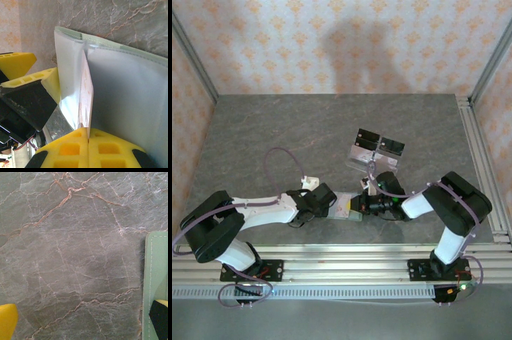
### Guess how far pixel (111, 25) is from the lens.
A) 5.8 inches
B) 1.1 inches
C) 3.3 inches
D) 1.9 inches
C

### Where along the depth axis is pixel (117, 34), counting from the camera?
A) 0.7 inches
B) 1.9 inches
C) 1.1 inches
D) 3.2 inches
D

### Which one's further back, pixel (73, 60) or the credit card at (88, 98)?
A) the credit card at (88, 98)
B) pixel (73, 60)
B

